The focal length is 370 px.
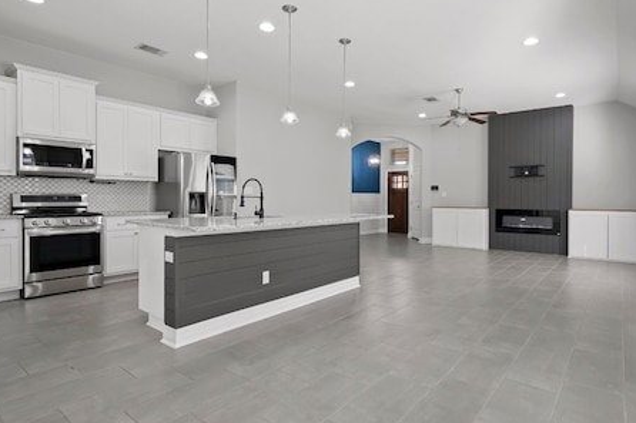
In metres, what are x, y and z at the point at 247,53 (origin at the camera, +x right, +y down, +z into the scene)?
(-0.92, -2.13, 5.01)

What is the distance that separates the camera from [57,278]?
15.4 ft

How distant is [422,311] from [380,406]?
185 centimetres

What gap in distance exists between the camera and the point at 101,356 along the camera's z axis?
2.88 meters

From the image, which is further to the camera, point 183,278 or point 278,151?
point 278,151

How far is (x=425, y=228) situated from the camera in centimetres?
967

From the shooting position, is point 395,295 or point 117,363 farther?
point 395,295

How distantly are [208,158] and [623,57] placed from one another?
592cm

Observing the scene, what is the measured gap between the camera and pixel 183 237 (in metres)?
3.06

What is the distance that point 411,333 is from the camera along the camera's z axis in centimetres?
317

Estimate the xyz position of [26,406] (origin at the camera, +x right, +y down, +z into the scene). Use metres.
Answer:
(-1.62, 1.09, 2.23)

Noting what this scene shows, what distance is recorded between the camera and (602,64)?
4886mm

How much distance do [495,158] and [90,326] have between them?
26.2 feet

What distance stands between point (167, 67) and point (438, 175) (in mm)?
6701

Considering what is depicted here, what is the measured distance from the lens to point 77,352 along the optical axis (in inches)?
117

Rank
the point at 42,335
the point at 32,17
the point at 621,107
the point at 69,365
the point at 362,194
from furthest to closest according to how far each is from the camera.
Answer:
the point at 362,194 → the point at 621,107 → the point at 32,17 → the point at 42,335 → the point at 69,365

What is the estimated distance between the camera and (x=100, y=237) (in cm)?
507

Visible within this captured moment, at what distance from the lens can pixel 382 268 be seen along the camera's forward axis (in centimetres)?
619

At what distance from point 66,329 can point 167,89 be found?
13.6ft

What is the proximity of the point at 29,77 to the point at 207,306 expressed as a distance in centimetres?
364

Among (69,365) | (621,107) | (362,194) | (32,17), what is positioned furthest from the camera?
(362,194)

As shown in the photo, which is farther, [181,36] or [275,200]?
[275,200]

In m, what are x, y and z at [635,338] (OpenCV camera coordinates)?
(2.70, 1.08, 2.95)
